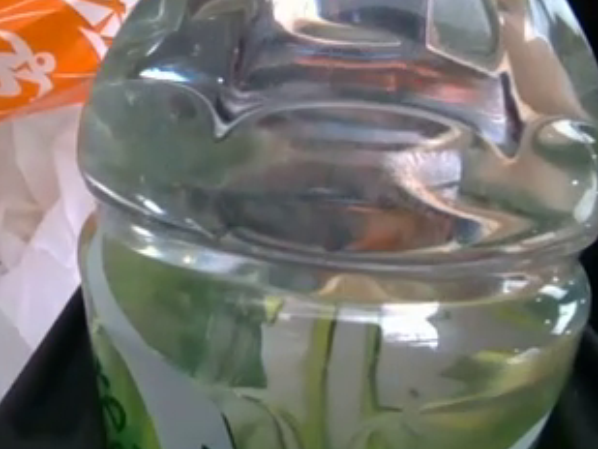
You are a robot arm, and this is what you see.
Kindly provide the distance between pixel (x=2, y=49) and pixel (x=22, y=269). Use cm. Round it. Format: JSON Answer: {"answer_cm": 14}
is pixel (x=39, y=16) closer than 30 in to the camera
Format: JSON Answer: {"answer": true}
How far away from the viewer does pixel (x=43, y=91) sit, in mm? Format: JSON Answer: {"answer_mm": 285}
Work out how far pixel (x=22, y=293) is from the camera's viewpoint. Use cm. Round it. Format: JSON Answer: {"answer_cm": 35}
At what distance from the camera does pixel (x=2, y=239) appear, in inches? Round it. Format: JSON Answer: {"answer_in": 14}
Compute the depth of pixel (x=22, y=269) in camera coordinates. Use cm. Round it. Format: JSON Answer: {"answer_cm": 36}
